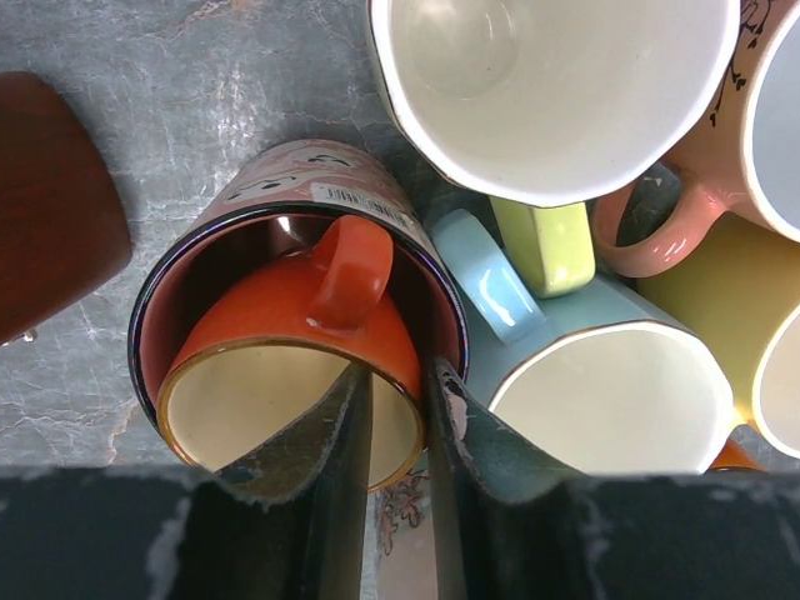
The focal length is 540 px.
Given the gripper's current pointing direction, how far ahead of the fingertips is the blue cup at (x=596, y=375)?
34 millimeters.

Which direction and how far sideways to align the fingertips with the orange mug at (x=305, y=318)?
19 millimeters left.

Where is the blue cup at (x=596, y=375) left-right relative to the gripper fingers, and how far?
80 millimeters right.

